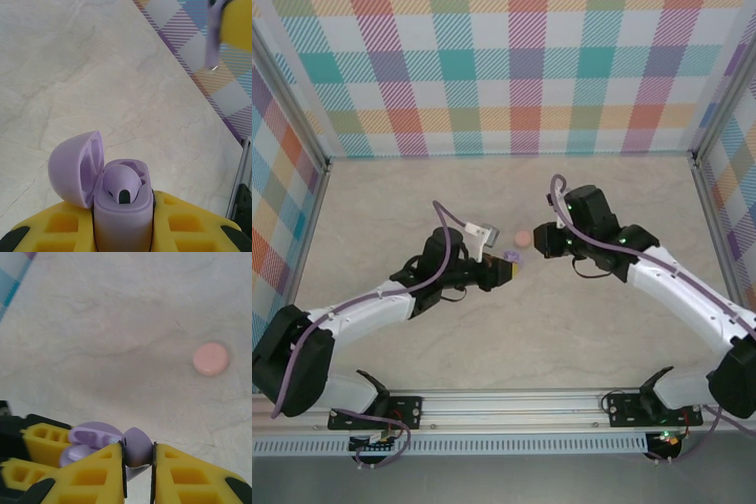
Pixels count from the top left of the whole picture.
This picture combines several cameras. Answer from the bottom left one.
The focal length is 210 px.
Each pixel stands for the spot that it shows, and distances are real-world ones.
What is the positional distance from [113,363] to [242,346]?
21.4 cm

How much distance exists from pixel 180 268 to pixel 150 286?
63 mm

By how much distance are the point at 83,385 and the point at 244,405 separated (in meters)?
0.273

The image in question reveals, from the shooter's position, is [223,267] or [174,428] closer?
[174,428]

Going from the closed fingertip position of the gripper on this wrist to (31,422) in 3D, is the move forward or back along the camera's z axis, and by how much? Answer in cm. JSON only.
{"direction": "forward", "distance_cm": 7.9}

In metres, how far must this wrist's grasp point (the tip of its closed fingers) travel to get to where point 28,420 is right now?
0.118

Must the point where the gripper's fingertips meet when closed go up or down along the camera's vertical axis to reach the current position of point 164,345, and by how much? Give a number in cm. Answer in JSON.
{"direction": "up", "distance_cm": 9.0}

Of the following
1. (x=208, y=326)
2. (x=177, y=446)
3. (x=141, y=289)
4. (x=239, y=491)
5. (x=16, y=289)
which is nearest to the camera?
(x=239, y=491)

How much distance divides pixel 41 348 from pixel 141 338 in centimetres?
25.0

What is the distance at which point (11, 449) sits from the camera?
0.540 feet

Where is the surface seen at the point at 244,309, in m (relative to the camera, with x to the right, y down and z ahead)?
(0.181, -0.105, 0.305)

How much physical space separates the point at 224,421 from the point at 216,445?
0.110ft

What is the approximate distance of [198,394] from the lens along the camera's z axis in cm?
29.8

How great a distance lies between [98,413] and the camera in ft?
1.195

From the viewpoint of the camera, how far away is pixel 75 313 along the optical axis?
1.546ft

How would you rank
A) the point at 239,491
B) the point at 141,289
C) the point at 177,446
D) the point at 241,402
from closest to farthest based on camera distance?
1. the point at 239,491
2. the point at 241,402
3. the point at 177,446
4. the point at 141,289

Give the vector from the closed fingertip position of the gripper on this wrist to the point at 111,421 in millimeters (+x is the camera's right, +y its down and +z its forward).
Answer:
(-31, 37, 256)

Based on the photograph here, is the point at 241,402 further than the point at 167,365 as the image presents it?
No

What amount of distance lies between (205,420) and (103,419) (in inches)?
6.63

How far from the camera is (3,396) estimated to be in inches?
19.42

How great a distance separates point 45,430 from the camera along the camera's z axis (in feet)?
0.563

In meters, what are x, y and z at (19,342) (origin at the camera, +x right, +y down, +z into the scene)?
(-0.268, -0.091, 0.531)

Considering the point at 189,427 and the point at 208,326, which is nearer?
the point at 189,427

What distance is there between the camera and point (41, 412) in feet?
1.391

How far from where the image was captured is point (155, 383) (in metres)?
0.334

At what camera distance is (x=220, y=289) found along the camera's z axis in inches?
13.08

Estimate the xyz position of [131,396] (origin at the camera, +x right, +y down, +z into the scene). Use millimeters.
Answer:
(9, 31, 346)
